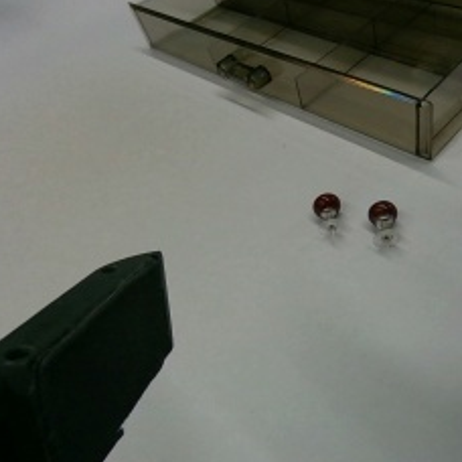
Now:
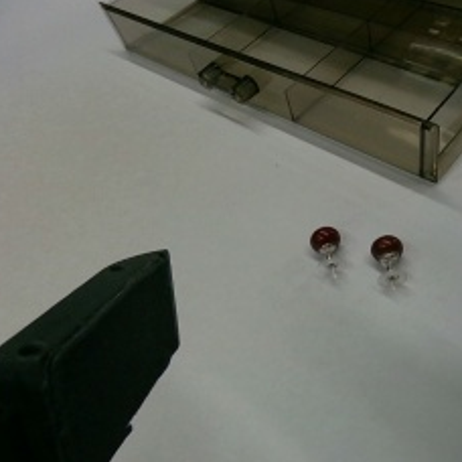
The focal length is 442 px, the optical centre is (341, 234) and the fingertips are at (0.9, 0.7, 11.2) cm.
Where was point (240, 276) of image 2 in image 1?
[246, 238]
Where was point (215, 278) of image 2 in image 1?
[224, 240]
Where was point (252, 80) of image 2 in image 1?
[265, 69]
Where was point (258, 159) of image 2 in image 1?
[268, 140]
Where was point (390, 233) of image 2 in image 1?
[386, 199]
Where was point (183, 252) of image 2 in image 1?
[195, 220]
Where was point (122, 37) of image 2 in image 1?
[148, 36]
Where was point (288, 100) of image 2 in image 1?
[298, 88]
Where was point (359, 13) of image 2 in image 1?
[366, 13]
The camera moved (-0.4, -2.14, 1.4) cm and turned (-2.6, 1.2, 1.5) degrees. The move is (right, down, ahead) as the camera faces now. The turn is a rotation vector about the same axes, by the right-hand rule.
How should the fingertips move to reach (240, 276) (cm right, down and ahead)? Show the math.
In image 1: (246, 238)
Lens distortion: small
Corrected for the turn = (246, 238) rotated by (2.6, -1.2, -1.5) degrees = (236, 221)
Parallax in y = 221 − 276 = -55 px
Pixels from centre = 221 − 234 = -13 px
Depth = (focal length × move down − pixels from centre × move ahead) / parallax = (442 × (-2.14) − (-13) × 1.4) / (-55) = (-945.88 − (-18.2)) / (-55) = -927.68 / (-55) = 16.9 cm
Right of the camera = (x − centre x) × depth / focal length = (240 − 341) × 16.9 / 442 = -3.9 cm
Down from the camera = (y − centre y) × depth / focal length = (276 − 234) × 16.9 / 442 = 1.6 cm
From the fingertips = (right, down, depth) − fingertips = (-3.9, 1.6, 16.9) − (0.9, 0.7, 11.2) = (-4.8, 0.9, 5.7) cm
Between the fingers? no
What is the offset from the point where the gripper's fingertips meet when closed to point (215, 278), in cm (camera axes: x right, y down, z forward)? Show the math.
In image 1: (224, 240)
Lens distortion: small
Corrected for the turn = (224, 240) rotated by (2.6, -1.2, -1.5) degrees = (214, 223)
Parallax in y = 223 − 278 = -55 px
Pixels from centre = 223 − 234 = -11 px
Depth = (focal length × move down − pixels from centre × move ahead) / parallax = (442 × (-2.14) − (-11) × 1.4) / (-55) = (-945.88 − (-15.4)) / (-55) = -930.48 / (-55) = 16.9 cm
Right of the camera = (x − centre x) × depth / focal length = (215 − 341) × 16.9 / 442 = -4.8 cm
Down from the camera = (y − centre y) × depth / focal length = (278 − 234) × 16.9 / 442 = 1.7 cm
From the fingertips = (right, down, depth) − fingertips = (-4.8, 1.7, 16.9) − (0.9, 0.7, 11.2) = (-5.7, 1.0, 5.7) cm
Between the fingers? no
